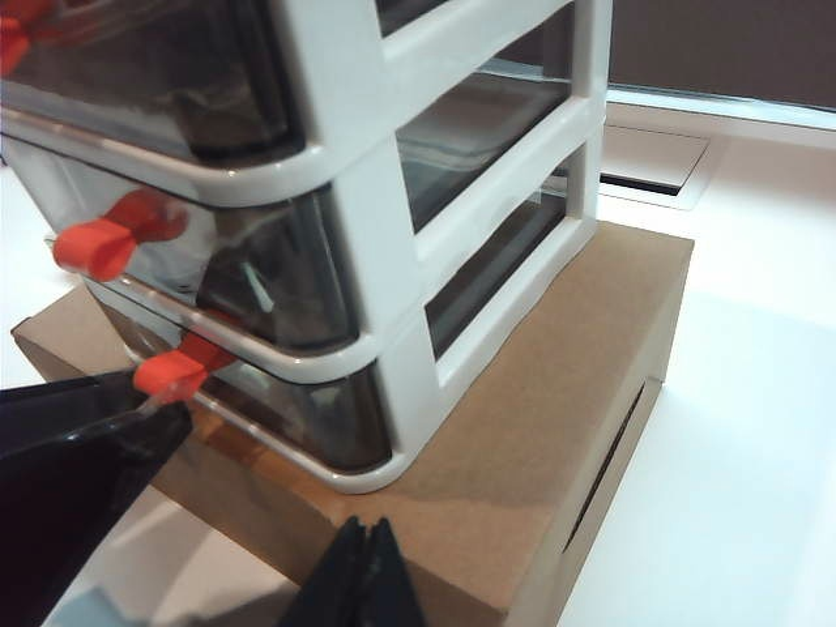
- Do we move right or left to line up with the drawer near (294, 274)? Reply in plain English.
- Confirmed: left.
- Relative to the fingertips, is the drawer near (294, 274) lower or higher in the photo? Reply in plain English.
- The drawer near (294, 274) is higher in the photo.
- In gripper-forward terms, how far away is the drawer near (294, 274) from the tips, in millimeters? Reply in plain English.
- About 49 millimetres along the axis.
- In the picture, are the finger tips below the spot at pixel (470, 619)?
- No.
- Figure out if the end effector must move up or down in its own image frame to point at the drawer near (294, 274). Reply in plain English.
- Up, in the image.
